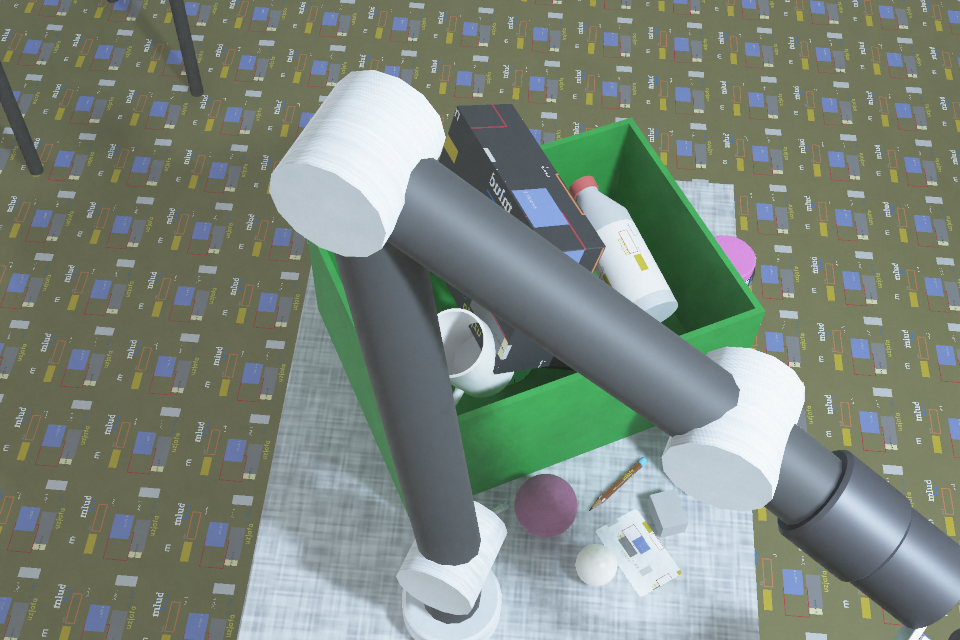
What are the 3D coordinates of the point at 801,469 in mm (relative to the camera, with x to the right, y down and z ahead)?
(213, 99, 800)

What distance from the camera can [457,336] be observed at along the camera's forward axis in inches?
50.65

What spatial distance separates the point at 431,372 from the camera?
2.820ft

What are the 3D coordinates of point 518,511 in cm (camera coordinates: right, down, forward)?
(4.0, 19.9, 125.3)

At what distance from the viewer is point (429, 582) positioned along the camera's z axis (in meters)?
1.087

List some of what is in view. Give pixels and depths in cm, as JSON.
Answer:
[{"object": "ball", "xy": [545, 505], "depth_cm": 123.5}, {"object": "card", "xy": [638, 552], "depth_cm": 127.6}]

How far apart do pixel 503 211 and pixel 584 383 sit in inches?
19.49

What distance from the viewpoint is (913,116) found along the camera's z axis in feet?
8.680

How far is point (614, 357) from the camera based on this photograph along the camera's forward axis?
2.495ft

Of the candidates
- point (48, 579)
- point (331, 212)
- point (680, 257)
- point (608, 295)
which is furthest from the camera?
point (48, 579)

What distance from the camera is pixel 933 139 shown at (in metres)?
2.607

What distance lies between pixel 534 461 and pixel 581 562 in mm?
128

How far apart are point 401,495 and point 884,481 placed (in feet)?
1.963

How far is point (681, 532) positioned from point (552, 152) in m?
0.450

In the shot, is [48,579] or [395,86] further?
[48,579]

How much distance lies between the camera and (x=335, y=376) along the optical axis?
1.393 meters

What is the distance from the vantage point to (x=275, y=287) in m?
2.336

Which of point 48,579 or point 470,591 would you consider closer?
point 470,591
